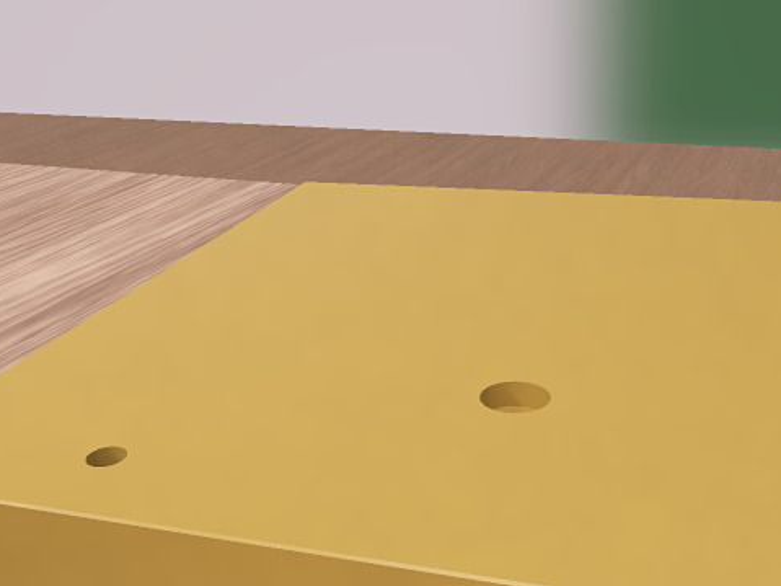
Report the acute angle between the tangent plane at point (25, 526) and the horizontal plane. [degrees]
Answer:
90 degrees
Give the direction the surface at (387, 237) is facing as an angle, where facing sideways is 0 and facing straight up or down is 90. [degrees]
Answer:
90 degrees
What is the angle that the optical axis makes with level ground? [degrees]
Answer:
21 degrees
